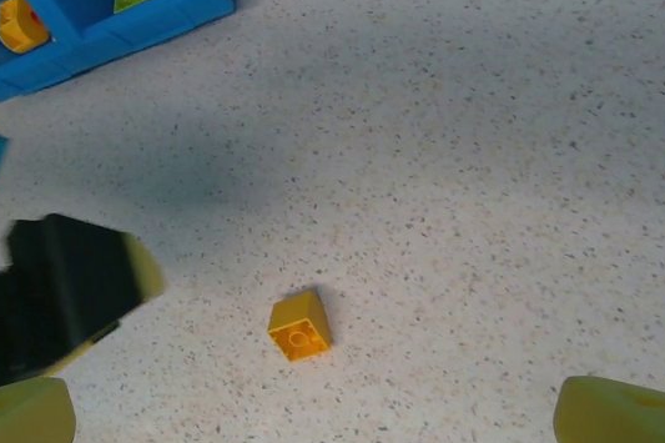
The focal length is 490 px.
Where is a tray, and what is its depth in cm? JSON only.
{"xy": [104, 35], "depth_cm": 42.8}
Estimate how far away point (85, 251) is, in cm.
20.8
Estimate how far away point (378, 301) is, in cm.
32.5
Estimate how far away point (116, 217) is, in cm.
44.7
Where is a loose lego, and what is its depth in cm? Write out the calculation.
Location: (300, 325)
Endpoints: (289, 296), (307, 357)
Apparent span = √((307 − 289)² + (357 − 296)²) = 64 px
Physical span ≈ 4.3 cm
Distance from the camera = focal length × physical span ÷ apparent span = 490 × 4.3 ÷ 64 = 32.9 cm
